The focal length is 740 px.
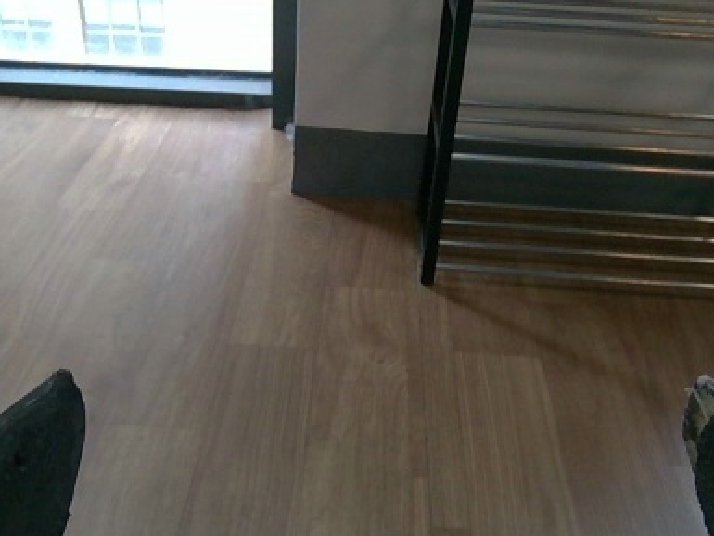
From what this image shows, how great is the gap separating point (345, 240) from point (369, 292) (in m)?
0.135

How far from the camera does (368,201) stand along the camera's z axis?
117.2cm

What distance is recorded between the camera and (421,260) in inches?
39.82

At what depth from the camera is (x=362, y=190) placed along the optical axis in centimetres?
119.9

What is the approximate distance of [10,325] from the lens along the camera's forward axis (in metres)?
0.871

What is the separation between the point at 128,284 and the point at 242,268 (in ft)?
0.494

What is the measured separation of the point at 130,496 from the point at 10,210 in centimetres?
61.1

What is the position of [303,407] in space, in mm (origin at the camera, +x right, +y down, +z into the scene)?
(-58, 147, 786)

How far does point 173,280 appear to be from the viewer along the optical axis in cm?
96.2

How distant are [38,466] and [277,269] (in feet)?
2.994

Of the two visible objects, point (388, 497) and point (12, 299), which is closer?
point (388, 497)

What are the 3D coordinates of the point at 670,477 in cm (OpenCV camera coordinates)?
(30.3, 20.3, 74.0)

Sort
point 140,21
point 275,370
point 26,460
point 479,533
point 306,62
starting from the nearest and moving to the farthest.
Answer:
point 26,460 < point 479,533 < point 275,370 < point 306,62 < point 140,21

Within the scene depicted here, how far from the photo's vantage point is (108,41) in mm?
1692

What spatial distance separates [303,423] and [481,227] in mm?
470

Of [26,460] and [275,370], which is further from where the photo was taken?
[275,370]

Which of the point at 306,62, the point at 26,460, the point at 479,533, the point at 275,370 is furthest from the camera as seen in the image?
the point at 306,62

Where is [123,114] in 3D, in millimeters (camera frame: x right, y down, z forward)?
(-469, -309, 1447)

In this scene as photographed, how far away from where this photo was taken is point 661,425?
79.2 centimetres

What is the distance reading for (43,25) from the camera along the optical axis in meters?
1.673

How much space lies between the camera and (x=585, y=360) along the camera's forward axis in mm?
869

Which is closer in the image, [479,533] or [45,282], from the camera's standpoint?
[479,533]

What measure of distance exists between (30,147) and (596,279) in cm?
98.3
